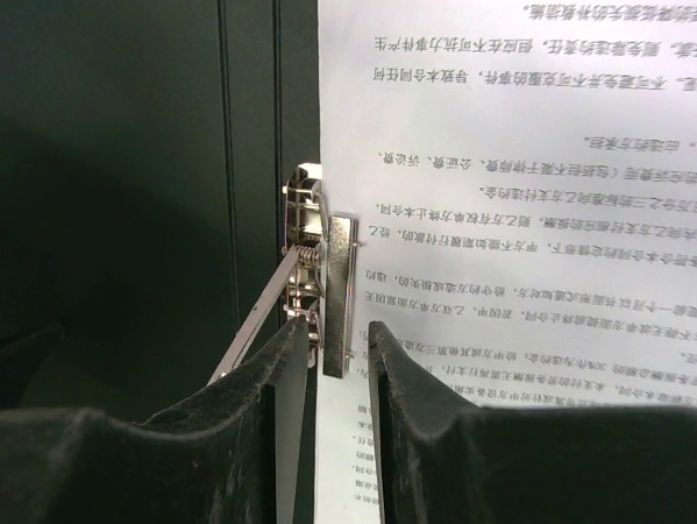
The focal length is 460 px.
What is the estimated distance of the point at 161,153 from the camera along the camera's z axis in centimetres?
17.8

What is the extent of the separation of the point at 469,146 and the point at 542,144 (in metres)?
0.023

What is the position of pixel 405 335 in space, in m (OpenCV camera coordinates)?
(0.022, 0.029, 0.177)

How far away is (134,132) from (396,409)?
0.510 feet

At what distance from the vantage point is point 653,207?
0.470 feet

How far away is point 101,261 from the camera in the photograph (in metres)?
0.204

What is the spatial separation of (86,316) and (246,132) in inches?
4.93

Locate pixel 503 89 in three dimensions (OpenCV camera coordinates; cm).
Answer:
(4.8, -5.3, 14.0)

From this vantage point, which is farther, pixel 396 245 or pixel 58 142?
pixel 58 142

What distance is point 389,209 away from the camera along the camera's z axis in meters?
0.162

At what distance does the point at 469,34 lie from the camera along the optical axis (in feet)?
0.451

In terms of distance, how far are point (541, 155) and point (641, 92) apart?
0.032m

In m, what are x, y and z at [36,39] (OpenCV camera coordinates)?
(-0.119, -0.085, 0.175)

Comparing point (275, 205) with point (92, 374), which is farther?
point (92, 374)

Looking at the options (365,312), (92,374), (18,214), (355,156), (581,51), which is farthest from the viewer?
(92,374)

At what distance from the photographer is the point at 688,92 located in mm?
131

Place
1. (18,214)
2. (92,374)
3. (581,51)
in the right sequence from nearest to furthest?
(581,51) → (18,214) → (92,374)

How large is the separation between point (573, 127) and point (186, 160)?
0.137 metres

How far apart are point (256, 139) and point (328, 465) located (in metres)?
0.149

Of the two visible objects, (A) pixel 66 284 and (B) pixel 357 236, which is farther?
(A) pixel 66 284

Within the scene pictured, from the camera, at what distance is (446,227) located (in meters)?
0.158

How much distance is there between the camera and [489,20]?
0.135 metres

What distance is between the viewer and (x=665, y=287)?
0.496 ft
